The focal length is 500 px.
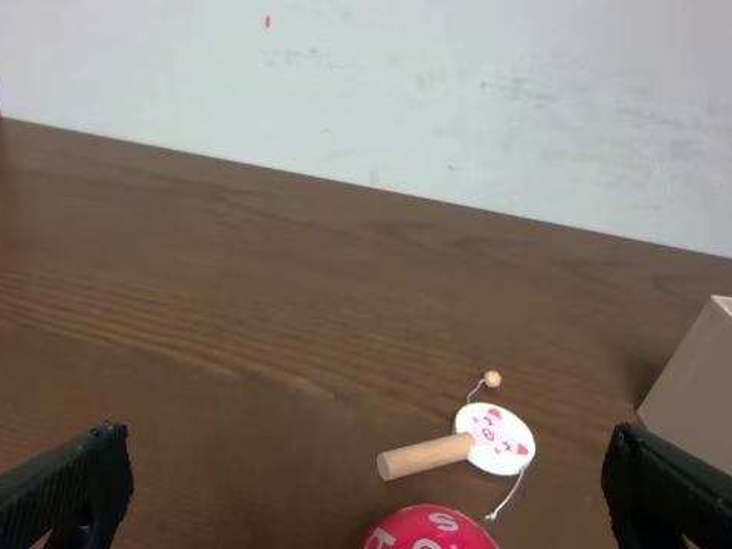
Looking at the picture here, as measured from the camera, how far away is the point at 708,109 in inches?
19.97

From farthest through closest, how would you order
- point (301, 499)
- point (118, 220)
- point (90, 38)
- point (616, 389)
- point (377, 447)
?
point (90, 38) → point (118, 220) → point (616, 389) → point (377, 447) → point (301, 499)

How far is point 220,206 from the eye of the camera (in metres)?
0.52

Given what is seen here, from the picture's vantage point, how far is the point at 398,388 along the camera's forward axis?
13.24 inches

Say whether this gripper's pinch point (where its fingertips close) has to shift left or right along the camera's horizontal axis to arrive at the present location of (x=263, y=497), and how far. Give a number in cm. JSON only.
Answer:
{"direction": "left", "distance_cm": 5.2}

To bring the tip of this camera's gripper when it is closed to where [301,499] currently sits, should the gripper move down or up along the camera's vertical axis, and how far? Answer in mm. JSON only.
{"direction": "down", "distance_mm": 84}

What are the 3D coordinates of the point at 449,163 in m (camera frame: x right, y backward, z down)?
(0.097, -0.582, -0.129)

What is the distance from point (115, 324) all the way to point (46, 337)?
0.139ft

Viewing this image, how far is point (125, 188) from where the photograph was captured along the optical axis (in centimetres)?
52.1

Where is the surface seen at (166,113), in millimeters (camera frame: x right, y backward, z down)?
(-246, -607, -199)

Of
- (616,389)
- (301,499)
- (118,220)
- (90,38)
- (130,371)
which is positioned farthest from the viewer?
(90,38)

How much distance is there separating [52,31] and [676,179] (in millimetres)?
738

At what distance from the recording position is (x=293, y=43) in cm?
54.0

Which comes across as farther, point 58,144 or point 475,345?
point 58,144

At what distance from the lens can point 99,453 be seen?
0.282 feet

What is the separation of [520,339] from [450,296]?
0.07 m

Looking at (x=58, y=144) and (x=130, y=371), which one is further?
(x=58, y=144)

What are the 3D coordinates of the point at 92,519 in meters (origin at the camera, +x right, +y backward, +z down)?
(-0.047, -0.084, 0.042)

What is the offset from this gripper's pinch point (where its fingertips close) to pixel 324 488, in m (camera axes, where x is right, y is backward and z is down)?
(-0.021, -0.171, 0.082)

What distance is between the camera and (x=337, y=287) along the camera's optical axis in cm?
42.6

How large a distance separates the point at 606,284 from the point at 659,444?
0.46m

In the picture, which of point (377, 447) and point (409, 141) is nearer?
point (377, 447)

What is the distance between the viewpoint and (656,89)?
0.51 metres

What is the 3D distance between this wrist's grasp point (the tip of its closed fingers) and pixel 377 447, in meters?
0.21

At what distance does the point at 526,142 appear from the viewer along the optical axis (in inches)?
21.83

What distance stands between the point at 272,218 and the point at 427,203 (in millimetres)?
193

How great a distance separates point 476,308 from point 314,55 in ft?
1.08
